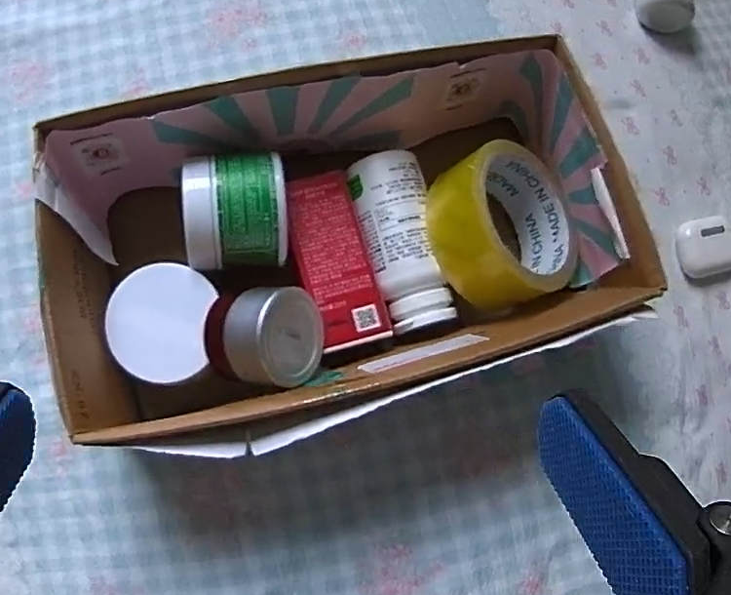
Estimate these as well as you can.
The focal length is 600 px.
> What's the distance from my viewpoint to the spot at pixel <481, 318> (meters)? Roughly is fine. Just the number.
0.37
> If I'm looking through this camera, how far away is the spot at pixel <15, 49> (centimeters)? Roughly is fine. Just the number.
39
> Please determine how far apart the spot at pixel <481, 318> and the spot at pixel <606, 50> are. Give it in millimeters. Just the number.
263
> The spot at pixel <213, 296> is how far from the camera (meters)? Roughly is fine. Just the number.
0.33
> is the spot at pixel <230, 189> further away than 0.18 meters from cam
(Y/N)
Y
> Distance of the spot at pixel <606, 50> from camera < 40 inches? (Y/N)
Y
